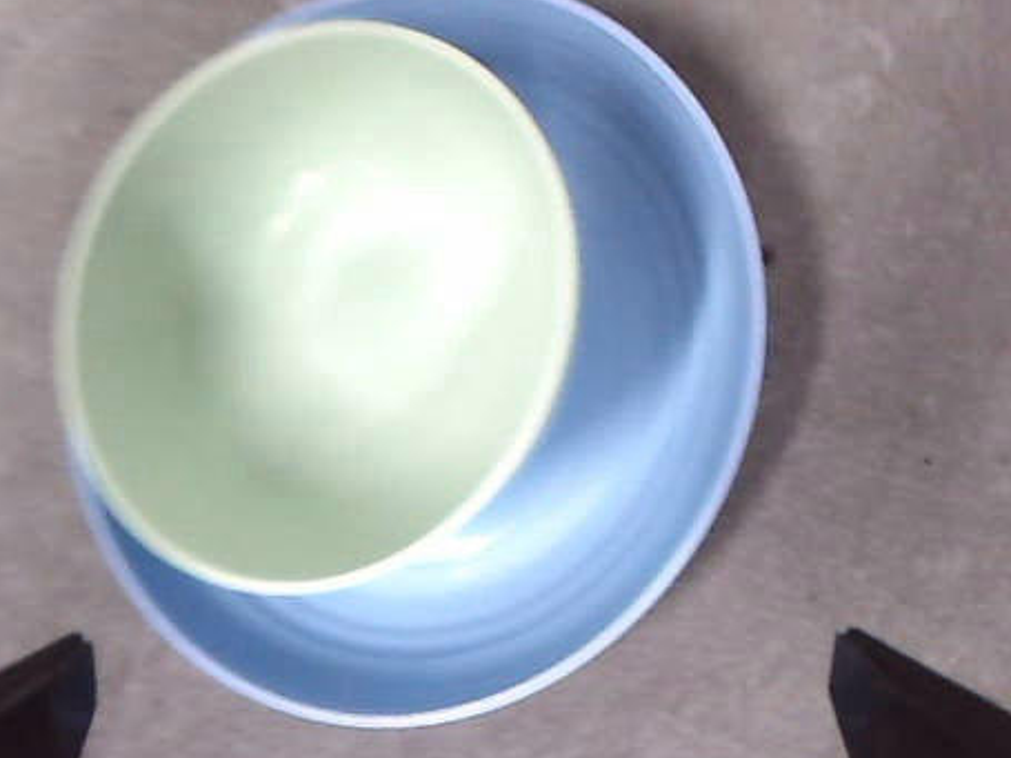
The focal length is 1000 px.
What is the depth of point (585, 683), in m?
0.265
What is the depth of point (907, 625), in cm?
23.9
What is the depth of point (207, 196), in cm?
28.5
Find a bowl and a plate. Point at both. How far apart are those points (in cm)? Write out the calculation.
Bowl: pixel (314, 332), depth ≈ 30.0 cm
Plate: pixel (512, 603), depth ≈ 26.8 cm
Offset in the image plane ≈ 9.5 cm
Depth offset = 30.0 - 26.8 = 3.2 cm
Distance = sqrt(offset in the image plane^2 + depth offset^2) = sqrt(9.5^2 + 3.2^2) = 10.0 cm
